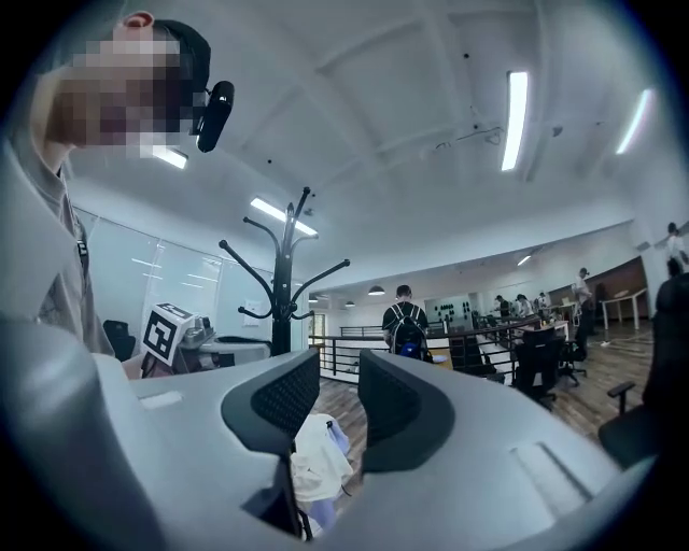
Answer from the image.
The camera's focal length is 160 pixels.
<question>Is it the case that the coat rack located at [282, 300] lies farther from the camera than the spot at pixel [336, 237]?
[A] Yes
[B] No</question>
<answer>B</answer>
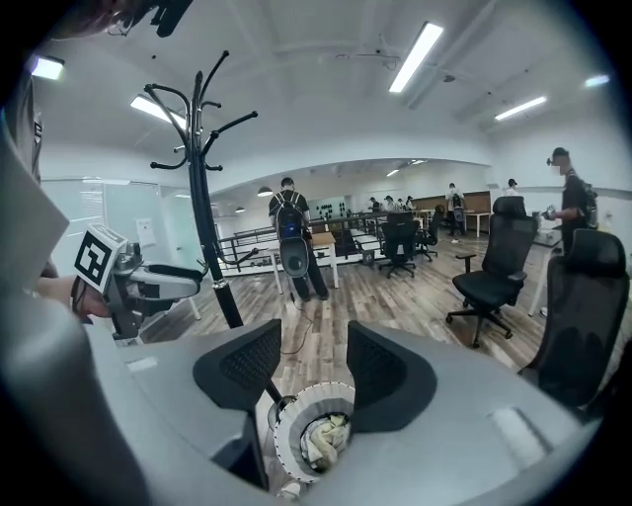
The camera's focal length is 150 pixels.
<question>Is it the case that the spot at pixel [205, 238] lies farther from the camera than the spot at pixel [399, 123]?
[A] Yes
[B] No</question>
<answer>B</answer>
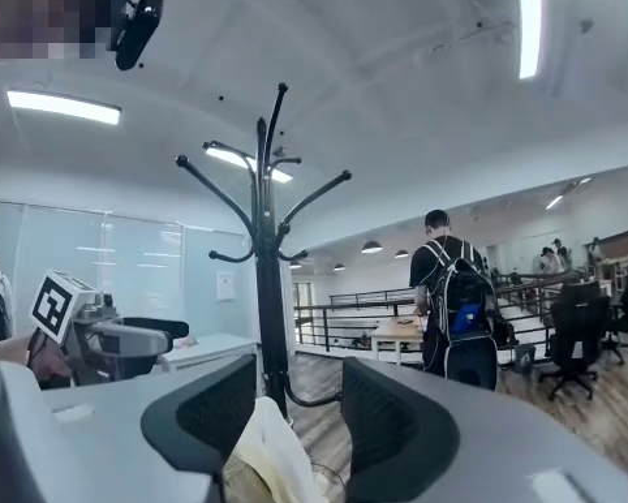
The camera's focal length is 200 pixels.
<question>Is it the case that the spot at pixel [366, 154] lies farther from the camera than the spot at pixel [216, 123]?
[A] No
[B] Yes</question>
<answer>B</answer>
